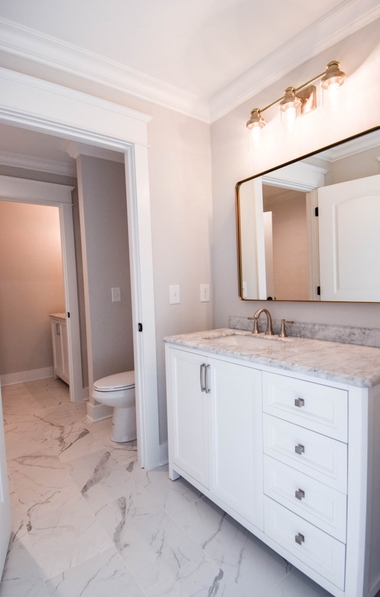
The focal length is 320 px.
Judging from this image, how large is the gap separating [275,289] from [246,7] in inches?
54.0

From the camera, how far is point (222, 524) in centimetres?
155

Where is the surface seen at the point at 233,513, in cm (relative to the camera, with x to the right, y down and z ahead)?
(20, 98, 146)

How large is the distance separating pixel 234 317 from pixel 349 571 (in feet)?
4.64

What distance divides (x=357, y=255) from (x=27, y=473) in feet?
7.56

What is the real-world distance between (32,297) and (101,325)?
182 cm

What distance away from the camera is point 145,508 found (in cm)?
167

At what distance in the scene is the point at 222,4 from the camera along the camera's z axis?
4.74ft

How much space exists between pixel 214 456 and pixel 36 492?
3.60 ft

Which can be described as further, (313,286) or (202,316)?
(202,316)

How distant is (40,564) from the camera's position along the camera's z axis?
4.44 feet

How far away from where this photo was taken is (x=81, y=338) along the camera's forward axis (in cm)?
323

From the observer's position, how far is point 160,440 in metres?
2.10

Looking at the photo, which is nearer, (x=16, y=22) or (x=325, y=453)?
(x=325, y=453)

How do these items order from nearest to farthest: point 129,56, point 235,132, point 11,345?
point 129,56 → point 235,132 → point 11,345

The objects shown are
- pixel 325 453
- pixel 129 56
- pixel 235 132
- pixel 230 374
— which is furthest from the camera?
pixel 235 132

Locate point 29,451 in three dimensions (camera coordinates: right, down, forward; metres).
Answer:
(-1.16, 1.10, 2.32)

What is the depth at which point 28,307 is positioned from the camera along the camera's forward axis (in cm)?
413

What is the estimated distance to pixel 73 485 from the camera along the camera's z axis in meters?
1.90

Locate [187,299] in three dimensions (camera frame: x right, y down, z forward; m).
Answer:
(-0.02, 0.01, 2.22)

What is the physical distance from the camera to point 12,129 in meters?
2.45

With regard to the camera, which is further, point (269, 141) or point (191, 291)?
point (191, 291)

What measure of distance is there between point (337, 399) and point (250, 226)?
4.17 ft
